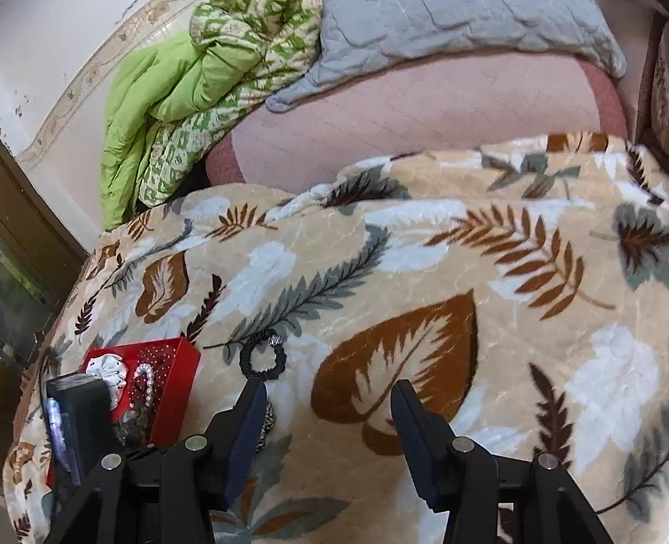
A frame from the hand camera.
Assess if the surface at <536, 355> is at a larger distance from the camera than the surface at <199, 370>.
no
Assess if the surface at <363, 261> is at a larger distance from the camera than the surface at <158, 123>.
no
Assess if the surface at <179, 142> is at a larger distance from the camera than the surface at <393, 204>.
yes
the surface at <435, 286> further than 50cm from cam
no
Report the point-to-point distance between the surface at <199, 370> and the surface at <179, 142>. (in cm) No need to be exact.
around 44cm
